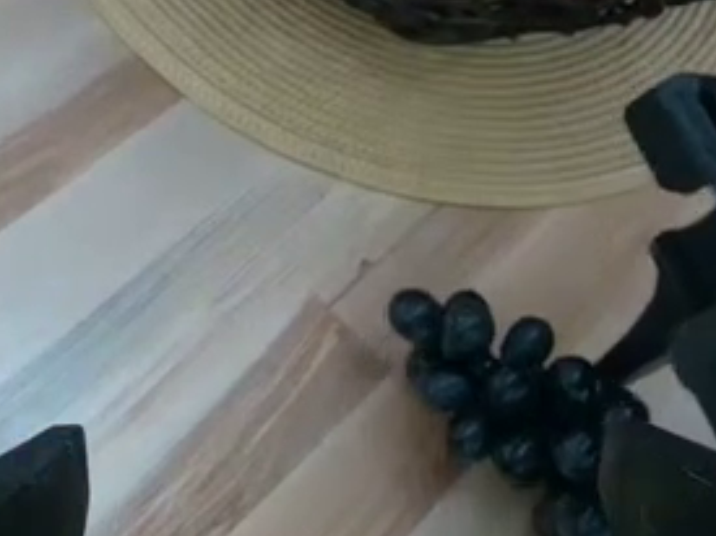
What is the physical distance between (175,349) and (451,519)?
114mm

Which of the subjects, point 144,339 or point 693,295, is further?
point 144,339

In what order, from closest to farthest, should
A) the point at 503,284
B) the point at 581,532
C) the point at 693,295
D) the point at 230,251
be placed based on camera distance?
the point at 693,295 < the point at 581,532 < the point at 230,251 < the point at 503,284

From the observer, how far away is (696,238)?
0.255m

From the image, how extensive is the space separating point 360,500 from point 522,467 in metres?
0.056

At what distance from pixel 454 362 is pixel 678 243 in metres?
0.080

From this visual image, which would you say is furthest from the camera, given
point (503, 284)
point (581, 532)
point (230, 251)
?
point (503, 284)

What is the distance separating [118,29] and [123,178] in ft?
0.216

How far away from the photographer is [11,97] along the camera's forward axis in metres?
0.312

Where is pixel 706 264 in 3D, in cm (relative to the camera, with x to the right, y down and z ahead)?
(9.8, -0.1, 25.2)

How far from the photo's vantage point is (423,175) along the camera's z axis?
34.6 cm

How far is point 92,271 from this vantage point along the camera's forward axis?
11.62 inches

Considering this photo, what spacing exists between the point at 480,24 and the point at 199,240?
0.129m

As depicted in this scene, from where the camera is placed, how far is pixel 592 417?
0.935 feet

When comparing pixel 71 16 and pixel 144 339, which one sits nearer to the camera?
pixel 144 339

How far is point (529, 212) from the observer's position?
0.355 metres

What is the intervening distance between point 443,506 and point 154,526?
10.1cm

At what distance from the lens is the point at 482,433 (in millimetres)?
289

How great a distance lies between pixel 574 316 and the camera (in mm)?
343

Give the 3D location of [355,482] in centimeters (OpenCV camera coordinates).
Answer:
(-0.1, 7.5, 29.3)

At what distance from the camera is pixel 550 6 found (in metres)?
0.302

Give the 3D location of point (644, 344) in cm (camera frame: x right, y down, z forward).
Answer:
(9.1, 2.5, 28.2)

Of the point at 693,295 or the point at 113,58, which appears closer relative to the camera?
the point at 693,295
